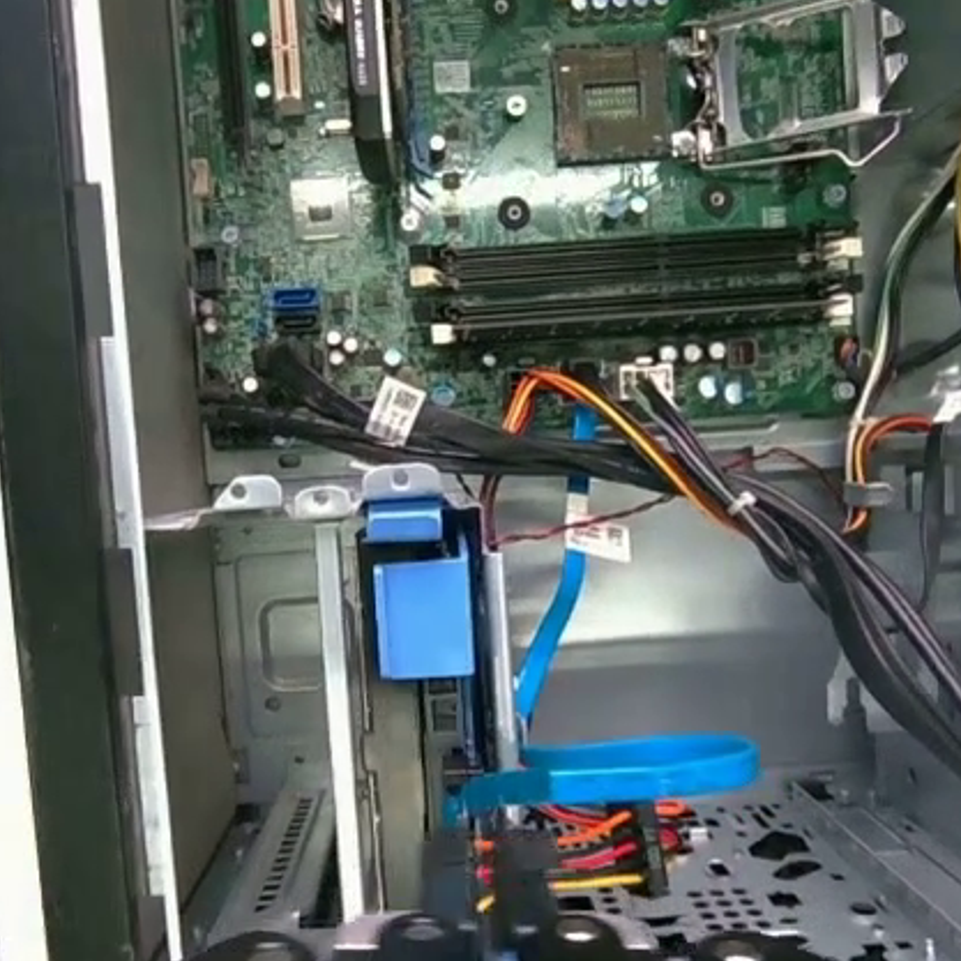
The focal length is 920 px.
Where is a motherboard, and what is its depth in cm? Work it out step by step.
Location: (452, 197)
Endpoints: (187, 188), (851, 188)
Span in pixels = 851 - 187 = 664 px
True span ≈ 24.4 cm
Distance = focal length × true span / span in pixels = 920 × 24.4 / 664 = 33.8 cm
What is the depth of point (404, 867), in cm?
21.3
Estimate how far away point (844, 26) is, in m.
0.327
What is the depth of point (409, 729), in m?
0.211
